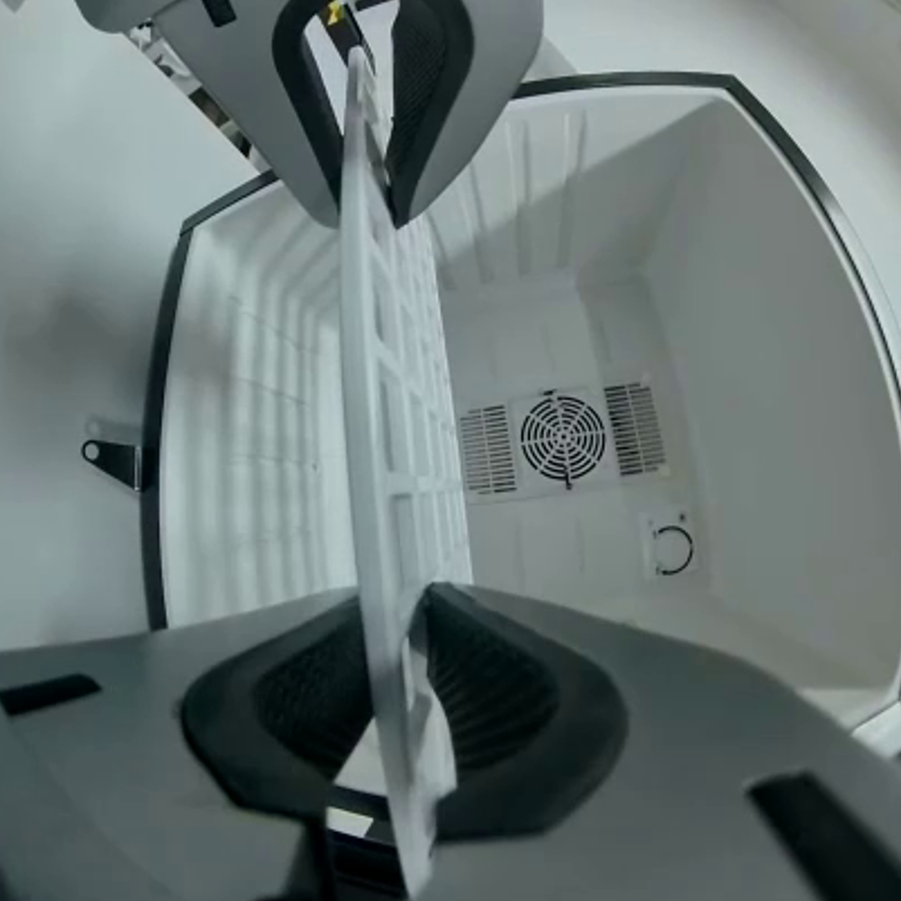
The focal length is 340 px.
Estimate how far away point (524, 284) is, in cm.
34.0
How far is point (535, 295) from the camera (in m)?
0.337
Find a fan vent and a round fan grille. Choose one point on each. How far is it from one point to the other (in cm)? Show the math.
Fan vent: at (632, 401), depth ~ 29.2 cm
Round fan grille: at (562, 432), depth ~ 30.9 cm
Difference in the image plane ~ 7.5 cm
Depth difference = 30.9 - 29.2 = 1.7 cm
Total distance = sqrt(difference in the image plane**2 + depth difference**2) = sqrt(7.5**2 + 1.7**2) = 7.7 cm
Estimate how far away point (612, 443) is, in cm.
29.3
